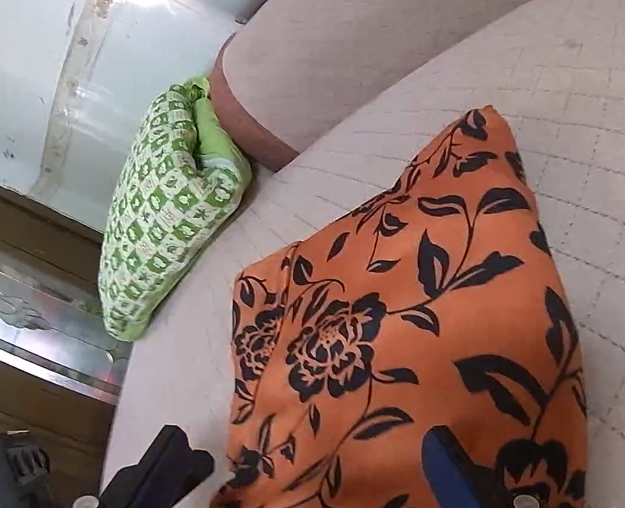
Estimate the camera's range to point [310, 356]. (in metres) The camera is 0.219 metres from point [310, 356].
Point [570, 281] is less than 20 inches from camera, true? Yes
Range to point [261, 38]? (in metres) Estimated at 0.547 metres.
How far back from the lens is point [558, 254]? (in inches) 7.1 inches or so.
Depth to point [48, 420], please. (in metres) The camera is 0.922 metres from point [48, 420].
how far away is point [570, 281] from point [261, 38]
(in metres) The distance is about 0.584 metres.
